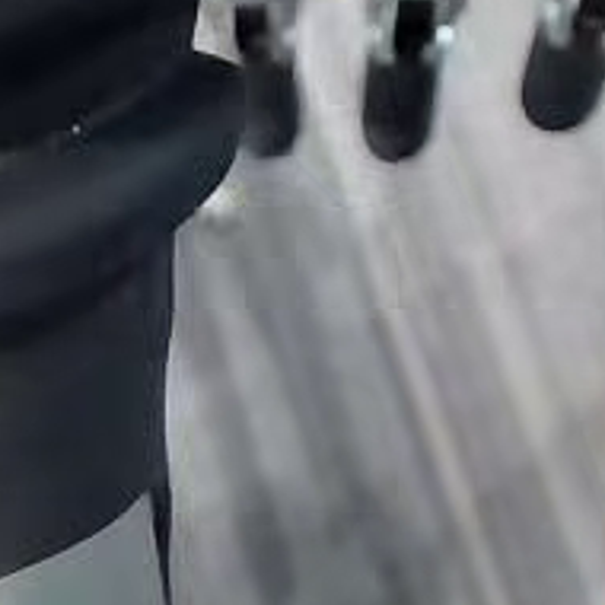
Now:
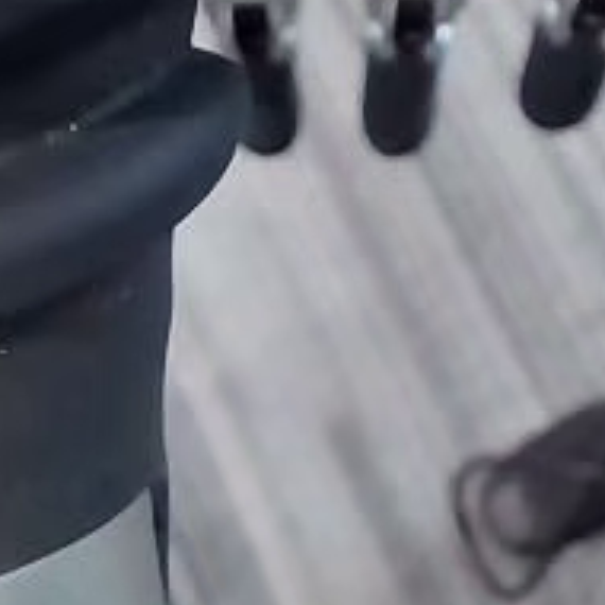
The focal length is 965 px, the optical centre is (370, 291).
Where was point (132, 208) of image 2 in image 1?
on the gripper
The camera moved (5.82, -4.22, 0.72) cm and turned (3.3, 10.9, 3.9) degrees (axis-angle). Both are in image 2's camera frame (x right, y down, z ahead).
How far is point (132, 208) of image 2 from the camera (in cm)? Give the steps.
Same point in image 1: it moves with the camera, so can't triangulate
Depth ≈ 5.7 cm
